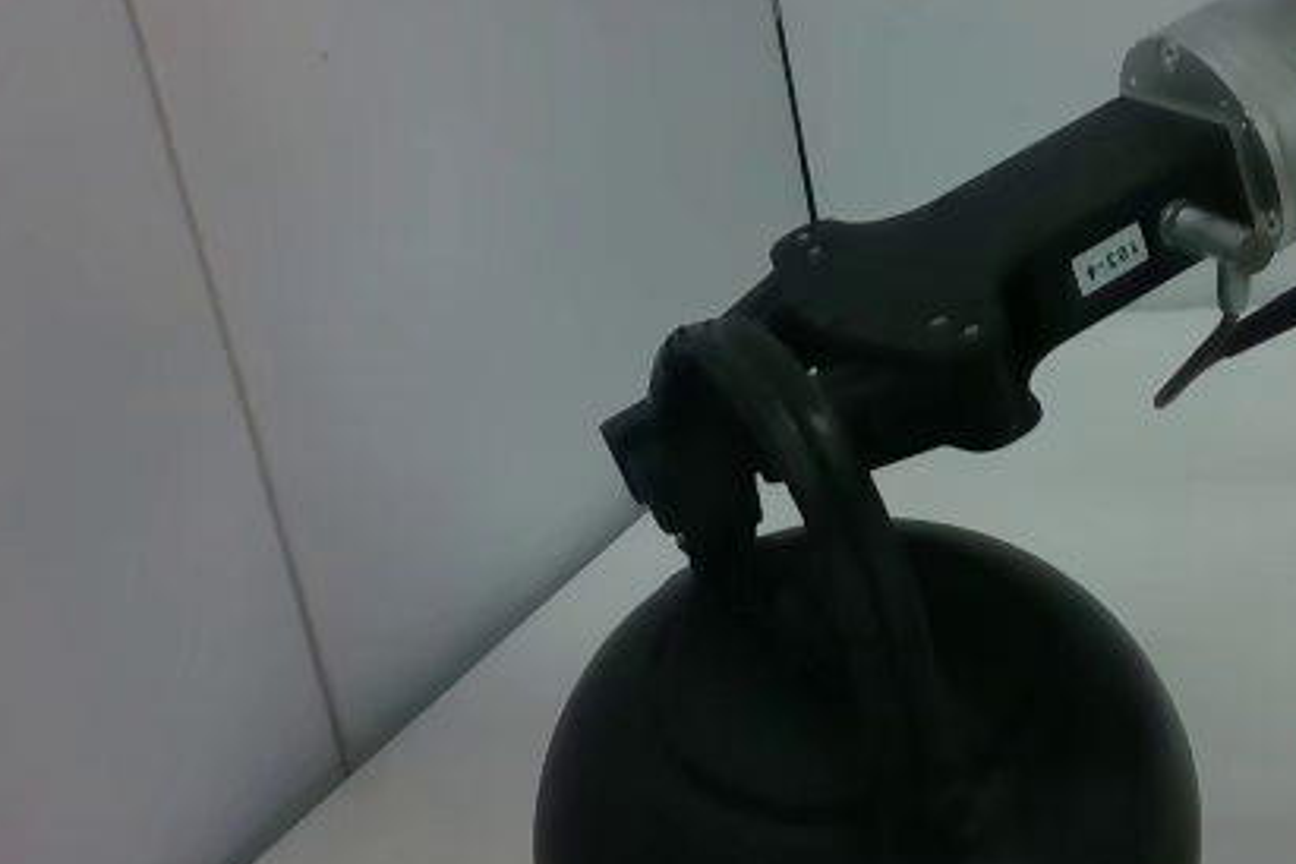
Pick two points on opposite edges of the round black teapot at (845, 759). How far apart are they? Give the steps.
Physical span ≈ 12.6 cm
Opposite edges: (581, 685), (1197, 858)
Span in pixels = √((1197 - 581)² + (858 - 685)²) = 640 px
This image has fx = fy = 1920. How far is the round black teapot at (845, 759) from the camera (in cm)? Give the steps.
Depth = focal length · physical span / span in pixels = 1920 · 12.6 / 640 = 37.8 cm
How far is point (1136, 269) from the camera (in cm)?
39.6
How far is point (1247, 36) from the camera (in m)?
0.388
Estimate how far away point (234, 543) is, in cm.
57.7
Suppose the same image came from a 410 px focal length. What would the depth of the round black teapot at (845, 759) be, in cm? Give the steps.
Depth = focal length · physical span / span in pixels = 410 · 12.6 / 640 = 8.1 cm
